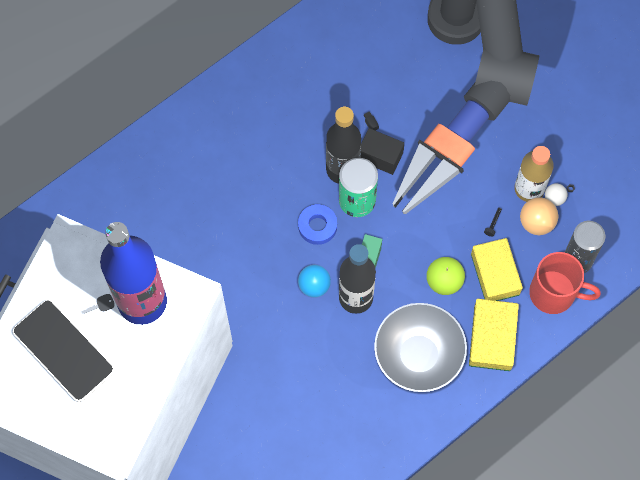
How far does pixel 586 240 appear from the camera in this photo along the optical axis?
2.517m

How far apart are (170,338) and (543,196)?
0.783 m

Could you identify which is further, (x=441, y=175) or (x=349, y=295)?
(x=349, y=295)

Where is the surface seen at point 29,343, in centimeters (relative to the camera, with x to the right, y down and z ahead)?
(-43.7, 15.6, 226.4)

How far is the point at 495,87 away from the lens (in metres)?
2.352

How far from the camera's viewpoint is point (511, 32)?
7.683 ft

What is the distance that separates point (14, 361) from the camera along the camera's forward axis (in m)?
2.263

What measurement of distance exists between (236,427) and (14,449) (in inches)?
14.68

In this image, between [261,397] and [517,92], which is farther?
[261,397]

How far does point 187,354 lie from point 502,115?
2.683ft

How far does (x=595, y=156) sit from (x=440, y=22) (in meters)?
0.375

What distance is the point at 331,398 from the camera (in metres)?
2.563

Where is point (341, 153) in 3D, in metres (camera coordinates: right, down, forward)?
(0.037, -0.147, 2.567)

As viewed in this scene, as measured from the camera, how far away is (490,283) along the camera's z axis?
2589 mm

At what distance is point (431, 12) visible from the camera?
9.106 ft

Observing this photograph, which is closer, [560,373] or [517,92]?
[517,92]

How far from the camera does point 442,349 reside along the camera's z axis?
2587 millimetres
